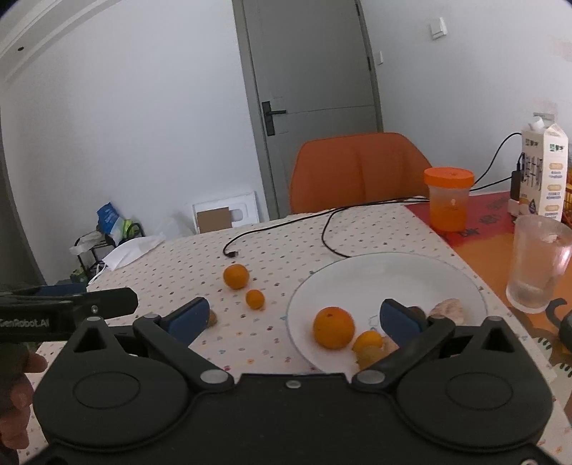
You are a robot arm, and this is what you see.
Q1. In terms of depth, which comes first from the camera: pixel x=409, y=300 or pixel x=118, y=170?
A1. Pixel x=409, y=300.

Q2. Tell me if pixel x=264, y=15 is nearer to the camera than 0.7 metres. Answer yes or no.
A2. No.

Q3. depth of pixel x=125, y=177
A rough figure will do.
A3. 1.7 metres.

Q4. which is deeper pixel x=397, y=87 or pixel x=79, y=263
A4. Pixel x=79, y=263.

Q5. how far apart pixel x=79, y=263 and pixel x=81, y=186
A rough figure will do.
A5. 0.6 metres.

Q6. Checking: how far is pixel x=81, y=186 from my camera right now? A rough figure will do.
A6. 1.7 metres.

